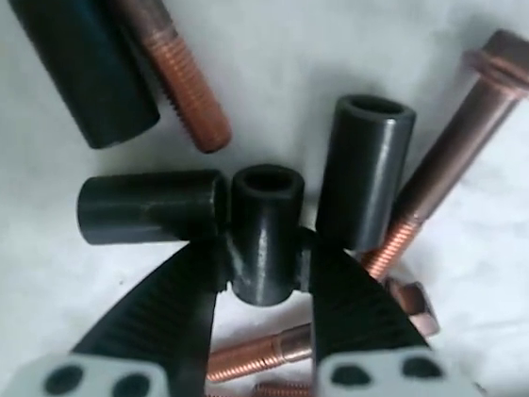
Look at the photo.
> Give your best guess for how wide the gripped sleeve at (266, 224) is. (in meters)
Somewhere near 0.019 m.
> distance camera the gripped sleeve at (266, 224)
(in meters)
Somewhere near 0.109 m.
> Next: overall length of the gripped sleeve at (266, 224). (in meters)
Approximately 0.039 m.
